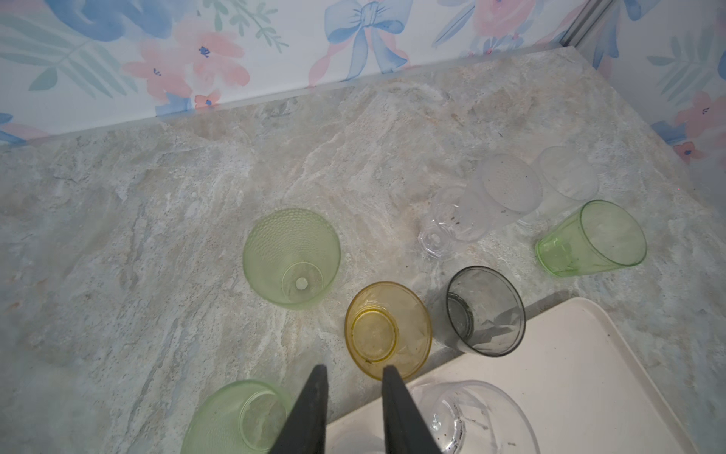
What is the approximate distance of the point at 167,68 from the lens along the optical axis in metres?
0.341

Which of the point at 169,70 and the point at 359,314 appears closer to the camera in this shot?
the point at 359,314

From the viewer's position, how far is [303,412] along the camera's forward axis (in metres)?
0.070

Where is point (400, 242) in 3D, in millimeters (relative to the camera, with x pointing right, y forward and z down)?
(55, 331, 13)

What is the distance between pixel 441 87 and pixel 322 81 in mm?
211

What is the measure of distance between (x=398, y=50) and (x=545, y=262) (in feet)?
1.310

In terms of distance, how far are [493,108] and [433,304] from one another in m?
0.352

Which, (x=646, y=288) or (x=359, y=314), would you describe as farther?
(x=646, y=288)

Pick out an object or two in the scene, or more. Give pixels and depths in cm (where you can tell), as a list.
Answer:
- amber glass (388, 328)
- table (157, 235): 30.0 cm

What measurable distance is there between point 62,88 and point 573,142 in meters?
0.749

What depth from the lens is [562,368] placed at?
11.36 inches

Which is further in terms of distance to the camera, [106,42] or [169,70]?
[169,70]

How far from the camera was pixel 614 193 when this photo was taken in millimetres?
405

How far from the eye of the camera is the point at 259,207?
329mm

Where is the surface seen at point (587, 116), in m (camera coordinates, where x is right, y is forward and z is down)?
(0.422, 0.467, -0.198)

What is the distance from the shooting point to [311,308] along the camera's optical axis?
0.943 ft

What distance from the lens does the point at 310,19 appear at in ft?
1.183

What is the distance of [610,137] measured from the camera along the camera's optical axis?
45.3 cm
